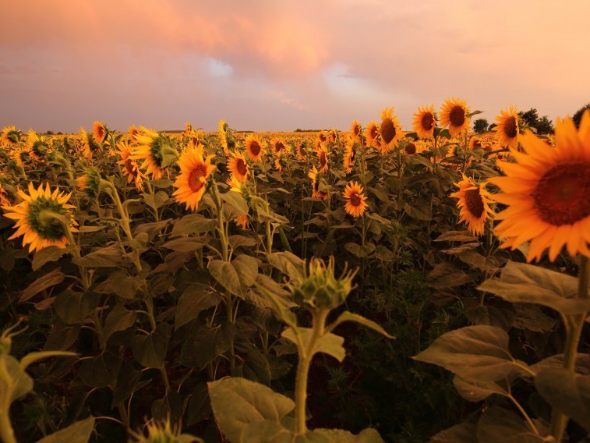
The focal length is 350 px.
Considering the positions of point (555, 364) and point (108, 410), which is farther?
point (108, 410)

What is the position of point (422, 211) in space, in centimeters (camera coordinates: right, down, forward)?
(144, -11, 398)

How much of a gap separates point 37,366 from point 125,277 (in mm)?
1332

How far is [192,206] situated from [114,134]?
13.4 ft

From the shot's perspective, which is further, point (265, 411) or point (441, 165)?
point (441, 165)

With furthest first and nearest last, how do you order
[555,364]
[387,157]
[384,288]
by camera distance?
[387,157]
[384,288]
[555,364]

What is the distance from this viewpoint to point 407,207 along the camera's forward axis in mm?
3978

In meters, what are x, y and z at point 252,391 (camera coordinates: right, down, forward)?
(-0.13, 0.51, 1.05)

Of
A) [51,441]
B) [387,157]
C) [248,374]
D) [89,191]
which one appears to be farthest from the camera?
[387,157]

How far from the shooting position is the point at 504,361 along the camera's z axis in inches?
46.6

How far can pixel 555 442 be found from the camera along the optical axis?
3.67ft

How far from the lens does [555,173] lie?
115cm

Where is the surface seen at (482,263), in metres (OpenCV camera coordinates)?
(1.20, 0.27, 2.25)

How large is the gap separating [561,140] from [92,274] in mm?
2580

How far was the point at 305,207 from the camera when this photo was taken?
5.57 metres

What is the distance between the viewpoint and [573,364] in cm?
108

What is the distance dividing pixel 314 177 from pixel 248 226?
3.91 feet

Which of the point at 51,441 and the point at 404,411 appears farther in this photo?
the point at 404,411

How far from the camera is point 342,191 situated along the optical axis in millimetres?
5152

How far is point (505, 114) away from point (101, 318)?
510 cm

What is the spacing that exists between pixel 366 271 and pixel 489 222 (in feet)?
6.67

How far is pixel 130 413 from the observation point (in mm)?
2838

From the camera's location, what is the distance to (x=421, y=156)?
4442mm
